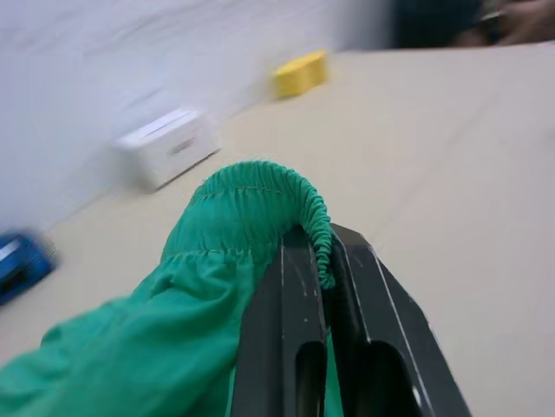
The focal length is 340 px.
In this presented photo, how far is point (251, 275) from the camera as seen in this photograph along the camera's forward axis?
10.4 centimetres

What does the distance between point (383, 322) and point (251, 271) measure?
2.05 inches

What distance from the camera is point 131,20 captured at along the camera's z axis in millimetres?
528

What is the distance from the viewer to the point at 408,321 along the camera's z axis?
6.1 cm

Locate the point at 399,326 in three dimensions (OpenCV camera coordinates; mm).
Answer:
(22, 21, 60)

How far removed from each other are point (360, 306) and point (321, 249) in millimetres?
17

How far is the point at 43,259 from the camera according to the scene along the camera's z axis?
0.393 m

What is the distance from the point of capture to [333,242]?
0.255ft

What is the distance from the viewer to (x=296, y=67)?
0.771 m

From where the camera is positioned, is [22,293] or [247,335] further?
[22,293]

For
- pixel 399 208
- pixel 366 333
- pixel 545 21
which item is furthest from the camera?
pixel 545 21

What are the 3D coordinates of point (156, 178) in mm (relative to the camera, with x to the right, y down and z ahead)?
(-187, -44, 526)

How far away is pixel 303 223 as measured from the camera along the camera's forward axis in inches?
3.60

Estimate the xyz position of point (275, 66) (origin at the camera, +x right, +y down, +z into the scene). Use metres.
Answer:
(-0.004, -0.309, 0.746)

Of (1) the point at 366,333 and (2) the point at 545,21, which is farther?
(2) the point at 545,21

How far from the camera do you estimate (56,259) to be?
430 mm

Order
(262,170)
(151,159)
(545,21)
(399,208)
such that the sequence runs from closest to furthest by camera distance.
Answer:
(262,170), (399,208), (151,159), (545,21)

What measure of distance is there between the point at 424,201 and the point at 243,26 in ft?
1.846

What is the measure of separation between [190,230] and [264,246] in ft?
0.092

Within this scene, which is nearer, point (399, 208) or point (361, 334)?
point (361, 334)

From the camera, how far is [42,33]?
44.3 centimetres

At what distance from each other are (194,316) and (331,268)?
0.170ft
